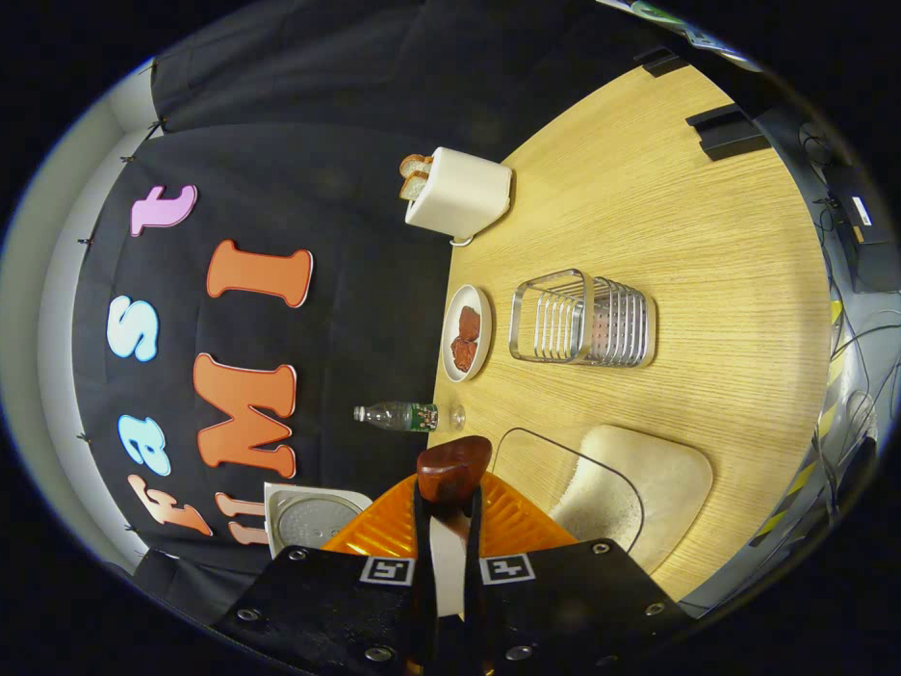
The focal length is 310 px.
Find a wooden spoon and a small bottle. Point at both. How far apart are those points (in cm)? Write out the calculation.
Wooden spoon: pixel (453, 469), depth: about 10.4 cm
Small bottle: pixel (400, 416), depth: about 55.8 cm
Difference across the image: about 14.1 cm
Depth difference = 55.8 - 10.4 = 45.4 cm
Total distance = sqrt(difference across the image^2 + depth difference^2) = sqrt(14.1^2 + 45.4^2) = 47.5 cm
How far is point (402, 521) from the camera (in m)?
0.092
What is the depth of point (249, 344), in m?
0.689
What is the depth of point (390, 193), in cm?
78.2
